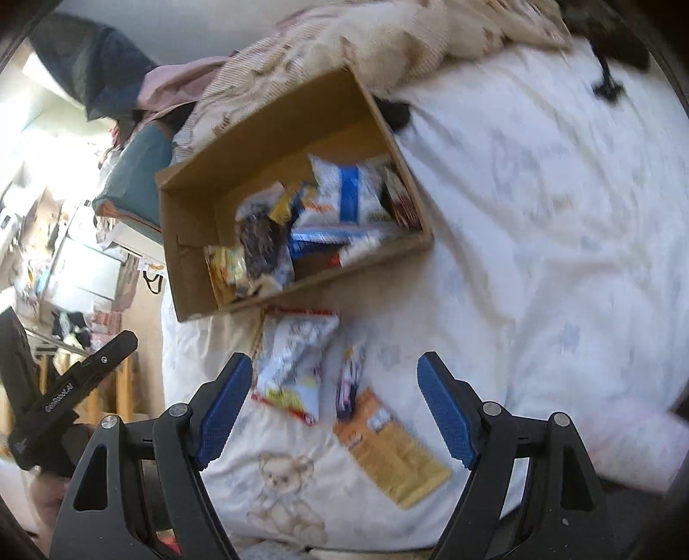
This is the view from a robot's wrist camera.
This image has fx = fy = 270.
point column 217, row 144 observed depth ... 25 cm.
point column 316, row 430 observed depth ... 24 cm.
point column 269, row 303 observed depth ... 32 cm.
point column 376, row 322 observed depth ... 25 cm.
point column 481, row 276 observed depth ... 21 cm.
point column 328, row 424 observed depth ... 24 cm.
